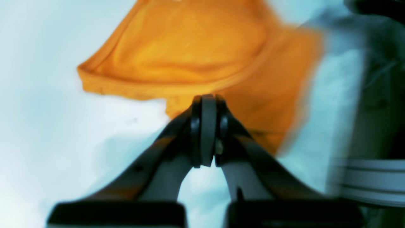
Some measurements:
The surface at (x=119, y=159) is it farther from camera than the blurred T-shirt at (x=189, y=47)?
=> No
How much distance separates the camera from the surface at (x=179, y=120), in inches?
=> 3.8 in
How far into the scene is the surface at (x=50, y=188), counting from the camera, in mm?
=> 142 mm
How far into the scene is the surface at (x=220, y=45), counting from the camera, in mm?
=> 212 mm
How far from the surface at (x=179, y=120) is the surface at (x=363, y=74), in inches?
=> 14.2 in
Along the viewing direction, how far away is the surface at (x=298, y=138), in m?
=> 0.236 m
